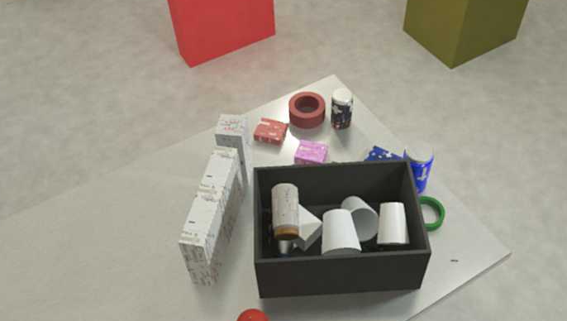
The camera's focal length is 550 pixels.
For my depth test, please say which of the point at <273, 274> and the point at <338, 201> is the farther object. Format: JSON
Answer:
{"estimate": "point at <338, 201>"}
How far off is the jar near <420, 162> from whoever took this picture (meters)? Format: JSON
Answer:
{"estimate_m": 1.37}
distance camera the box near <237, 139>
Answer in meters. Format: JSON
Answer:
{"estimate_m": 1.37}
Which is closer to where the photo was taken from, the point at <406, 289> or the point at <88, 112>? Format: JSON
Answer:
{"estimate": "point at <406, 289>"}
